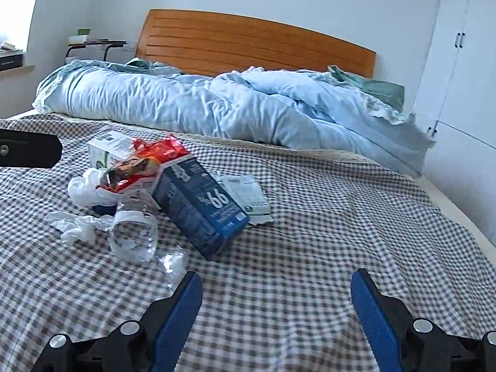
To fit around the blue box, the fingers should spread 81 millimetres.
The scene depth at the blue box is 323 millimetres.
